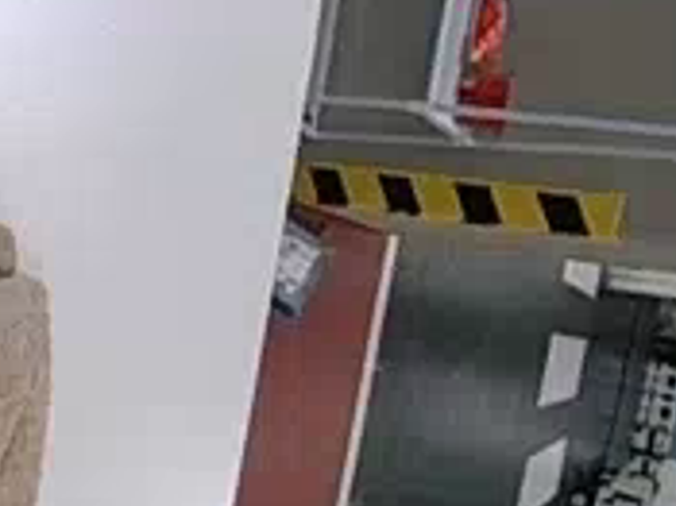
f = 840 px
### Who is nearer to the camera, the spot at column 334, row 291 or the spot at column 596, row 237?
The spot at column 596, row 237.

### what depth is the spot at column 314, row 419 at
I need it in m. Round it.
Approx. 2.7m.

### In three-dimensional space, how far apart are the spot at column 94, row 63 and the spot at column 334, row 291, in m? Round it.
Approx. 2.4m.

